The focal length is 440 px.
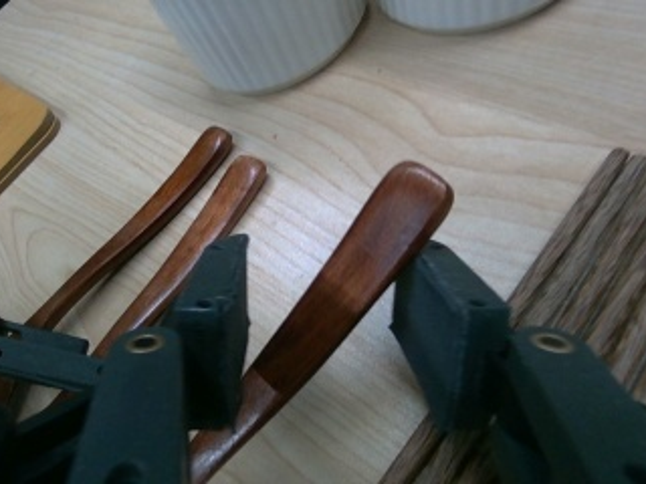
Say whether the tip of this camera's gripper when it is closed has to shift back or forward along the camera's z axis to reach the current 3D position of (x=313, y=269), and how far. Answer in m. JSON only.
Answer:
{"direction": "forward", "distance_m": 0.028}

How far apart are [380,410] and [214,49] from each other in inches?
5.66

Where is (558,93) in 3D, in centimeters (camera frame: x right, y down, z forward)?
(7.4, -4.7, 14.4)

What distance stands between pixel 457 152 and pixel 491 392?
3.55 inches

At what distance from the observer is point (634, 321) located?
10.4 cm

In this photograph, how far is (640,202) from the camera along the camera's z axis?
116 mm

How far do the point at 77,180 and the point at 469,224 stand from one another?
0.601 ft

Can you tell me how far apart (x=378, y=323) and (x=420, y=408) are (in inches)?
0.98

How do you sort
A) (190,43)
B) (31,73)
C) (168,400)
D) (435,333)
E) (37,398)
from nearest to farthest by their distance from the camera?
(168,400) → (435,333) → (37,398) → (190,43) → (31,73)

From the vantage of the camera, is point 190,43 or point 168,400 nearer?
point 168,400

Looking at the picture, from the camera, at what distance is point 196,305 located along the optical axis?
7.1cm

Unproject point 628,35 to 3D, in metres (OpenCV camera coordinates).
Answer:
(0.096, -0.065, 0.147)

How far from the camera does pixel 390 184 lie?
0.085 metres

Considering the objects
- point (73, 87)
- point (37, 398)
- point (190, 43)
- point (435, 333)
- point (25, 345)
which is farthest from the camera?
point (73, 87)

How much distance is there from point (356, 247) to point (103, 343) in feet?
0.325

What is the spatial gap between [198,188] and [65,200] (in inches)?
3.20

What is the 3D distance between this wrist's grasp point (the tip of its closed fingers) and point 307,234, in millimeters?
37

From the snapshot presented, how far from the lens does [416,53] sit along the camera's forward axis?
173mm

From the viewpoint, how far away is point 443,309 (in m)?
0.077

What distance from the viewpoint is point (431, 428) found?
0.105 metres

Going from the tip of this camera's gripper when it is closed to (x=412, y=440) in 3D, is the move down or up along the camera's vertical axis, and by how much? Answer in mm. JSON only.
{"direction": "down", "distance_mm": 41}

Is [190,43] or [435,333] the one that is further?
[190,43]

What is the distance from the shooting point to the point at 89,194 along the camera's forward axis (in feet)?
0.652

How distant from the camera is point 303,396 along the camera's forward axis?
12.1cm

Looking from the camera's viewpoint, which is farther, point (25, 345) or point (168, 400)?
point (25, 345)

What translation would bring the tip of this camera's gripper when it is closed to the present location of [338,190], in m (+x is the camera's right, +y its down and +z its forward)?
(0.006, -0.024, 0.040)

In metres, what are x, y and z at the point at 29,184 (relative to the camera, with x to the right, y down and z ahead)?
(-0.157, -0.031, 0.221)
